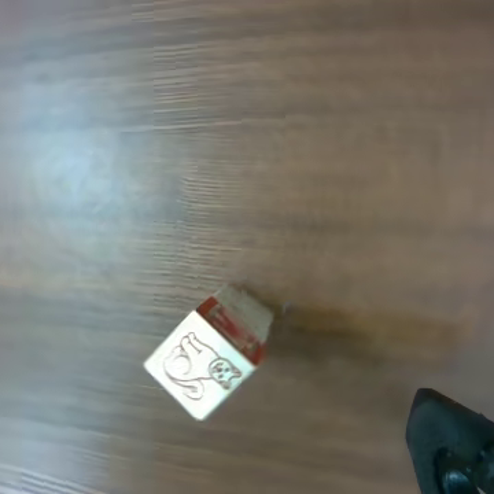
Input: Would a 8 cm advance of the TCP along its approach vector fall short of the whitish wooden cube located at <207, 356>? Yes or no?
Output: No.
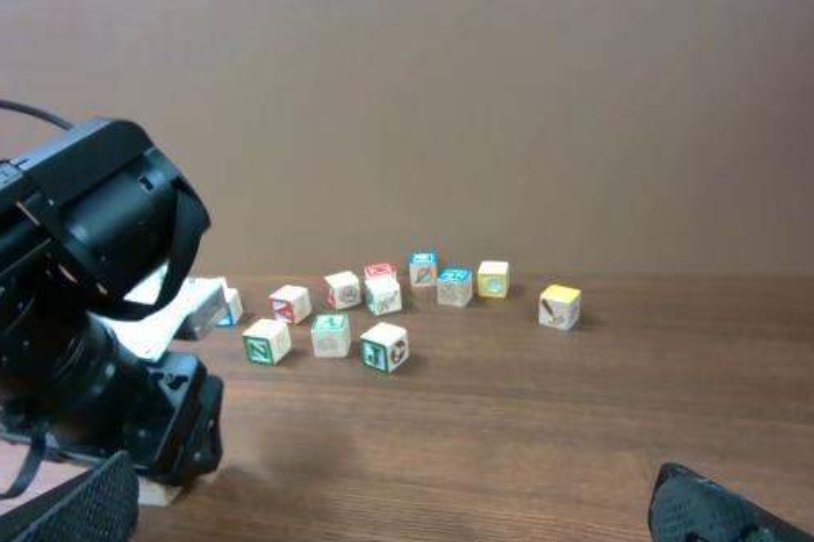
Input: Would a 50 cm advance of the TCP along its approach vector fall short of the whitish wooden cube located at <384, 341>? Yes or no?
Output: No.
